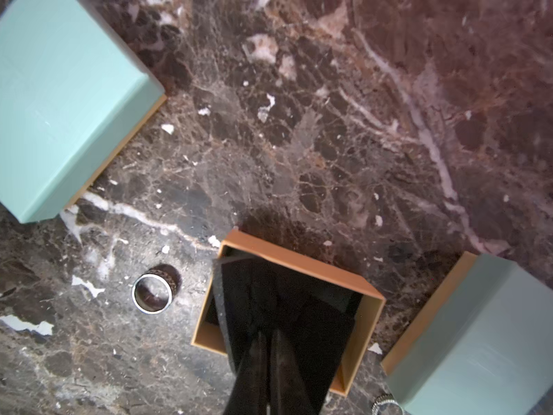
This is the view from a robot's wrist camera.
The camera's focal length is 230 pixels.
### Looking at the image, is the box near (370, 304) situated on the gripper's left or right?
right

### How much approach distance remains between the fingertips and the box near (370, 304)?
around 2.0cm

